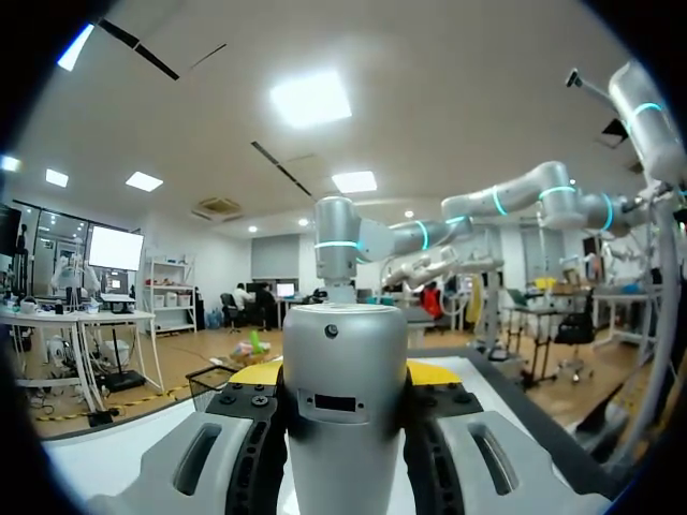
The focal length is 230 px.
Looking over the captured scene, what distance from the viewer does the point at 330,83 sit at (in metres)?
1.396

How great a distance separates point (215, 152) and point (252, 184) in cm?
99.4

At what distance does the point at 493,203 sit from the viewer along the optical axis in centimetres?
58.9

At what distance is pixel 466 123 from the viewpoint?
1.882 m

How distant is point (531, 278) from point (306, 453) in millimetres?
5513

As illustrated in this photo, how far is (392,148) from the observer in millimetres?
2513

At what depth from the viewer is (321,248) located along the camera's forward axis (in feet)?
1.683

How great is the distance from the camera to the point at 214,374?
0.273m

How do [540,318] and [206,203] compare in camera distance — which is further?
[206,203]

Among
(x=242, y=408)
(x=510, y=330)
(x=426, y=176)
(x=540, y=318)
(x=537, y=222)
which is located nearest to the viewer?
(x=242, y=408)

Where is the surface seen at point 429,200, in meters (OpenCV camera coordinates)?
(1.509, -1.208, 3.926)

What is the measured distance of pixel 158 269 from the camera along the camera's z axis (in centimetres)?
345.4

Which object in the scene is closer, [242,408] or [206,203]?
[242,408]

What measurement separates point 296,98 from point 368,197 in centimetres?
262.0

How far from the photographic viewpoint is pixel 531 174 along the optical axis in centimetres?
44.8

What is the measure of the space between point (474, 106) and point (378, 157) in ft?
4.710

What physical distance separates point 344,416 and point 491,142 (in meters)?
3.101

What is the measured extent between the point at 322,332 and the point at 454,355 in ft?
2.353

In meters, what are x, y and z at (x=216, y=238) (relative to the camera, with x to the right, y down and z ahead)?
(-3.288, -0.654, 4.953)

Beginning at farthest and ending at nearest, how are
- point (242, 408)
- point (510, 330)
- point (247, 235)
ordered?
1. point (247, 235)
2. point (510, 330)
3. point (242, 408)

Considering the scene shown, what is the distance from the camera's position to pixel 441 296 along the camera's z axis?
4.208 meters

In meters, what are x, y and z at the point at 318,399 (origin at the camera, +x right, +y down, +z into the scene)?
(-0.011, 0.048, 0.070)
